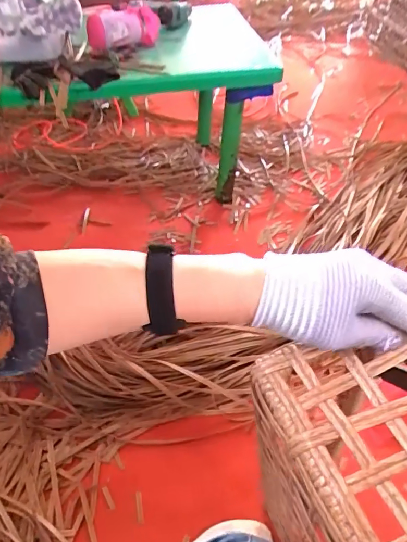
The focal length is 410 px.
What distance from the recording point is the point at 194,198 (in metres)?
1.789

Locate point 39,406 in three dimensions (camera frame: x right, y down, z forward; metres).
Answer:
(-0.409, 0.339, 0.957)

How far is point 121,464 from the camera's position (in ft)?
2.914

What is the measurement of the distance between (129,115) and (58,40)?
1326 millimetres

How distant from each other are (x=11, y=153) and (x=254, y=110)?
1.284m

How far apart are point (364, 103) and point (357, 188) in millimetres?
1007

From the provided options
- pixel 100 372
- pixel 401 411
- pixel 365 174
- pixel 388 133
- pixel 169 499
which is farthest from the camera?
pixel 388 133

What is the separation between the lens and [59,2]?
3.670 feet

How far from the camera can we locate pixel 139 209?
173.0 cm

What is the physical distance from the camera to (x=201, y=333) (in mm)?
1103

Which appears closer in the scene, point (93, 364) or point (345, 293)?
point (345, 293)

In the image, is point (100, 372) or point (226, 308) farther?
point (100, 372)

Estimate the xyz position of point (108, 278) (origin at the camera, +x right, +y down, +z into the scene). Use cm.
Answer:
(-7.2, 0.6, 30.1)

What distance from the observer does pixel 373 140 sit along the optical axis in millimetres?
2006

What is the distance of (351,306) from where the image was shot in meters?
0.304

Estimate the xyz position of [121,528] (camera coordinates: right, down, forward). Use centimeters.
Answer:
(-17.3, 54.7, 81.0)

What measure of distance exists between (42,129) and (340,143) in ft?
4.970

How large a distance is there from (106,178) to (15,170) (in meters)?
0.456

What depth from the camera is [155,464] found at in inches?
36.02

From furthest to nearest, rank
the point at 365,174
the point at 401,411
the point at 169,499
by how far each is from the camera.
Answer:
the point at 365,174 > the point at 169,499 > the point at 401,411

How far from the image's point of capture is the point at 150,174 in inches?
74.99

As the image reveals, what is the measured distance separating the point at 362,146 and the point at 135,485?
1.765 meters

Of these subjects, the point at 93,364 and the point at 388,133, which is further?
the point at 388,133
